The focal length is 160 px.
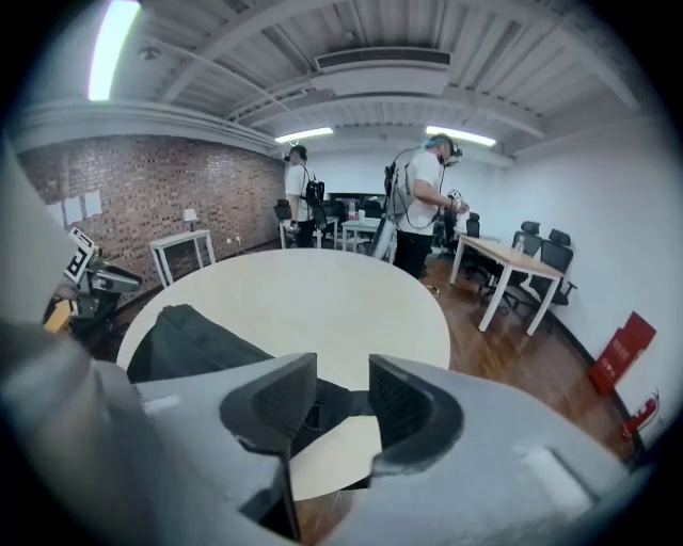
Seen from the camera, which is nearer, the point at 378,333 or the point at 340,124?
the point at 378,333

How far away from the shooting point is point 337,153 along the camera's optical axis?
145.53 inches

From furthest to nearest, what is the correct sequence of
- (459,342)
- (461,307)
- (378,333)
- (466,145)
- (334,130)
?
1. (334,130)
2. (466,145)
3. (461,307)
4. (459,342)
5. (378,333)

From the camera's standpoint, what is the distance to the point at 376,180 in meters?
3.821

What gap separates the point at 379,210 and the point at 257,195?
10.343 ft

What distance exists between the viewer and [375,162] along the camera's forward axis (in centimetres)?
360.0

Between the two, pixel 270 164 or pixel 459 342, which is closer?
pixel 459 342

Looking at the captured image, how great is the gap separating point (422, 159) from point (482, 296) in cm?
212.0

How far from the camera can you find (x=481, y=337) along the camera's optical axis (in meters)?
1.227

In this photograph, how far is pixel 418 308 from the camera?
44.3cm

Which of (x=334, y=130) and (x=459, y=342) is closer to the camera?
(x=459, y=342)

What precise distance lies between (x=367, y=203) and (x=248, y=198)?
2.963 m

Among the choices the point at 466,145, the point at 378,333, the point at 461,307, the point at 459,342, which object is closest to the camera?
the point at 378,333

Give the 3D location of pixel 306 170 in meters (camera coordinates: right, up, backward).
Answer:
(-0.389, 1.113, -1.518)

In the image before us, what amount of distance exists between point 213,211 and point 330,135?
3.042 metres

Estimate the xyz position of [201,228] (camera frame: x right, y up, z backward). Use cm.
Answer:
(-259.5, 83.4, -231.7)

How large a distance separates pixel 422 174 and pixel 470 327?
151.9cm

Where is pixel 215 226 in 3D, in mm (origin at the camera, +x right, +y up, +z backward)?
(-2511, 936, -2596)

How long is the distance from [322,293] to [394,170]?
1.104 m

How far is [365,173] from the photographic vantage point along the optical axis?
379.4 cm

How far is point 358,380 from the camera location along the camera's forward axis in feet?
0.828

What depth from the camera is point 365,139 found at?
2896mm

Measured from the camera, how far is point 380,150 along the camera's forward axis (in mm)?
3424
